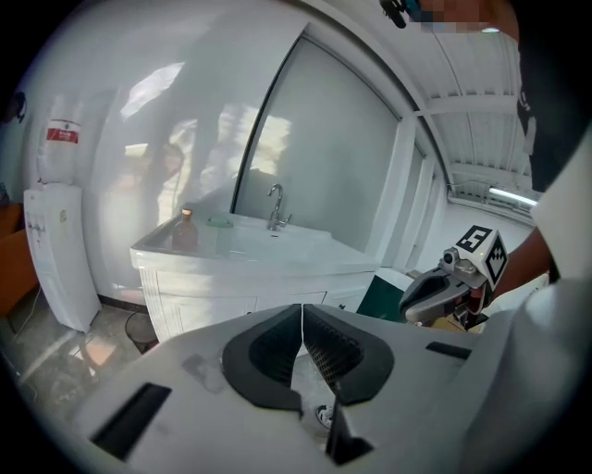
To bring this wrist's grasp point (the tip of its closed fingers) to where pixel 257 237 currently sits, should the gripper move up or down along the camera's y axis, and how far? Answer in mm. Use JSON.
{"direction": "up", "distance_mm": 50}

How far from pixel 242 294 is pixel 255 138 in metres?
0.925

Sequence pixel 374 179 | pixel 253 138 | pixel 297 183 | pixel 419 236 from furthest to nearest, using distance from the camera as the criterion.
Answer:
pixel 419 236, pixel 374 179, pixel 297 183, pixel 253 138

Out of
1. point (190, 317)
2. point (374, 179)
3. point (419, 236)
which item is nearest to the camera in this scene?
point (190, 317)

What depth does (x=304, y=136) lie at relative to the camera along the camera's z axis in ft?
3.035

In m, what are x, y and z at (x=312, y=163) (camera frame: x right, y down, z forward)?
(0.104, -0.573, 1.016)

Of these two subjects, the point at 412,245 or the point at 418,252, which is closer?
the point at 412,245

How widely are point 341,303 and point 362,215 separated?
1084 mm

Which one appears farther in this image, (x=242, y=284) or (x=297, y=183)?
(x=297, y=183)

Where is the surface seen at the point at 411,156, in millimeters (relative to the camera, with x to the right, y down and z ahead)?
(1472, -1049, 1395)

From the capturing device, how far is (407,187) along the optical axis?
178.9cm

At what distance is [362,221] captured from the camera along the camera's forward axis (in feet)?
4.836

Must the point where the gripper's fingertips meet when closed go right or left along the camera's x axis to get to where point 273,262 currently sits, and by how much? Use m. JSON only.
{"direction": "left", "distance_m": 0.080}

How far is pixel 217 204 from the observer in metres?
0.691

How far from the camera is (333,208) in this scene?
1.232 metres

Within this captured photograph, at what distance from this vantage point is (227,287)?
365mm

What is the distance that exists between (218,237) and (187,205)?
353mm

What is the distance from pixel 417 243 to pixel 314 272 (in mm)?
2956

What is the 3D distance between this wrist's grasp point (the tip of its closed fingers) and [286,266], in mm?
306

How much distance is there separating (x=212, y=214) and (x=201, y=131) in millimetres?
447

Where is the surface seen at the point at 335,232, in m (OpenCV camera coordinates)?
(0.351, -0.038, 1.323)

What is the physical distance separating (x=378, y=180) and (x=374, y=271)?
1.219 meters

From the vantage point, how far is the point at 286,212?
103.8 cm

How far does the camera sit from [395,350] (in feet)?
0.137

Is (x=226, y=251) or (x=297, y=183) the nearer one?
(x=226, y=251)

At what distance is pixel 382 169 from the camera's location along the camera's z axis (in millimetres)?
1419

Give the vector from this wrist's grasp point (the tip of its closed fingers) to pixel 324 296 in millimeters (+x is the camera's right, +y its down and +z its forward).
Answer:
(102, 207, 464)
